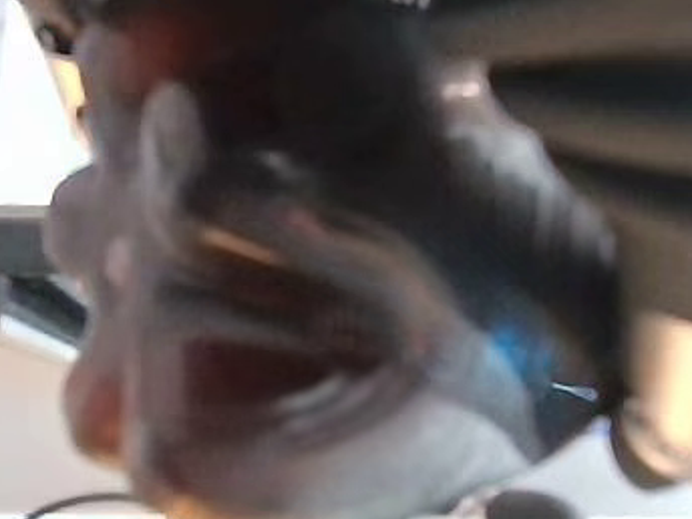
[request] Tell me if the surface at [499, 254] is nearer to the camera than 20 cm. (Y/N)
[reply] Y.
[request] Less than 6 cm between the lens and the surface at [204, 161]? (Y/N)
[reply] N.
[request] camera to the surface at [87, 49] distance pls
(Unit: centimetres) Reply in plain English.
[reply] The camera's distance to the surface at [87, 49] comes out to 7.7 cm.
[request] depth of the surface at [280, 437]
(Unit: centimetres) Reply in plain English.
[reply] Measured from the camera, the surface at [280, 437] is 7.0 cm away.
[request] Guess how far the surface at [475, 85] is from the lens. (Unit: centimetres) Reply in plain English.
[reply] Relative to the camera, the surface at [475, 85] sits at a depth of 7.6 cm.
